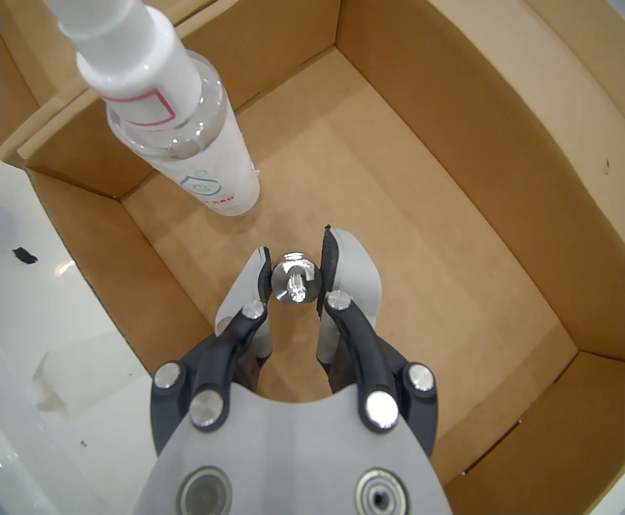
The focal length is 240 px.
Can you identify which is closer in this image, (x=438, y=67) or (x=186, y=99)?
(x=186, y=99)

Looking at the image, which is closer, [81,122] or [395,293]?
[81,122]

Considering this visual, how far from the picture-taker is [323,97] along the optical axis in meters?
0.172

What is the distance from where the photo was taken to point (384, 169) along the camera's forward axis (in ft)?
0.552

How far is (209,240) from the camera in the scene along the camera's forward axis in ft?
0.532

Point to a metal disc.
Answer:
(294, 285)

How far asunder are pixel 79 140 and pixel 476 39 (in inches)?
8.26

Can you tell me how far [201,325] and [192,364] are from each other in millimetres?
82

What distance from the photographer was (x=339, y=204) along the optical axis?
0.166 m

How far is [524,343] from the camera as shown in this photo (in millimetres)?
160

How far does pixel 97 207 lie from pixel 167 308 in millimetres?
74

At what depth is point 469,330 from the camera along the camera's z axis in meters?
0.160

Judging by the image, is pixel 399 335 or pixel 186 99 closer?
pixel 186 99

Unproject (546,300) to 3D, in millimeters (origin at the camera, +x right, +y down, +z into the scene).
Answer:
(180, 41, 163)

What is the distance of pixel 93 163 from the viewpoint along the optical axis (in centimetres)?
12.8

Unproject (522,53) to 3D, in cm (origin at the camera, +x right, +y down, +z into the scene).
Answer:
(12.5, -11.2, 11.9)

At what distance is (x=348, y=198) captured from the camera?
0.545 feet

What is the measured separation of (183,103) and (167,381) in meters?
0.081
